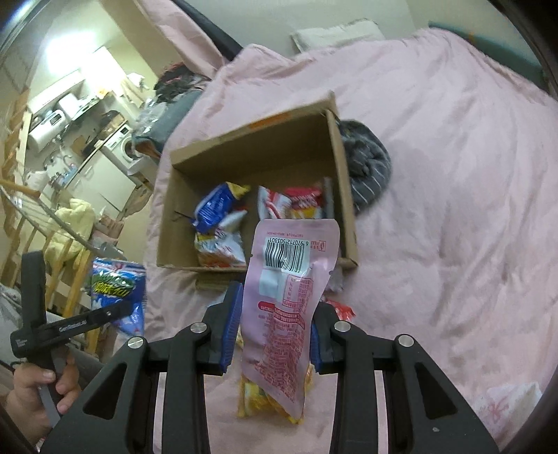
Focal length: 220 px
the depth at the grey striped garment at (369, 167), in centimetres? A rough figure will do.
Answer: 29 cm or so.
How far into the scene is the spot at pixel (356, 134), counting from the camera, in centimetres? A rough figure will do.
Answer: Looks like 33 cm.
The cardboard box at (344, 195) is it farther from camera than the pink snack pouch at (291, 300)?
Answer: Yes.
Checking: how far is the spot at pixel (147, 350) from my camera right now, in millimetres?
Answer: The spot at pixel (147, 350) sits about 61 mm away.
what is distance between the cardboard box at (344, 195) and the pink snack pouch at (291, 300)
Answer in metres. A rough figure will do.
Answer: Roughly 0.13 m.
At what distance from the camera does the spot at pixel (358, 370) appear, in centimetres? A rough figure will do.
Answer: 5 cm or so.
